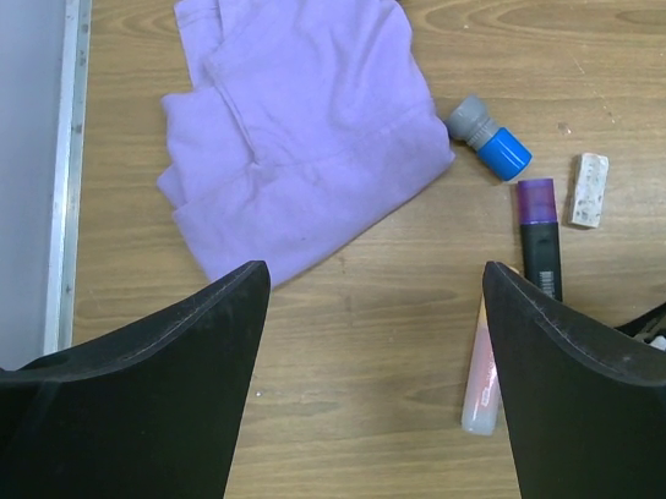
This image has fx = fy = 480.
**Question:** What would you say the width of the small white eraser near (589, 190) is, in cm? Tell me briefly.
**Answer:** Measured across, the small white eraser near (589, 190) comes to 2.4 centimeters.

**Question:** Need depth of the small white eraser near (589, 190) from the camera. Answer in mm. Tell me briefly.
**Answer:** The small white eraser near (589, 190) is at a depth of 351 millimeters.

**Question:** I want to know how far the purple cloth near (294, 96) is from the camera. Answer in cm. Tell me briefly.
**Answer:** The purple cloth near (294, 96) is at a depth of 32.9 centimeters.

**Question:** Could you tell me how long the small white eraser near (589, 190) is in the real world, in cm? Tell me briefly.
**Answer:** The longest visible dimension of the small white eraser near (589, 190) is 5.7 centimeters.

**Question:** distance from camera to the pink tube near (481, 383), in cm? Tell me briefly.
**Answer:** From the lens, the pink tube near (481, 383) is about 33.1 centimeters away.

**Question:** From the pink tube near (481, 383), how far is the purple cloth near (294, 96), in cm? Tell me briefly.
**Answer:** Going straight from the pink tube near (481, 383) to the purple cloth near (294, 96) covers 23.7 centimeters.

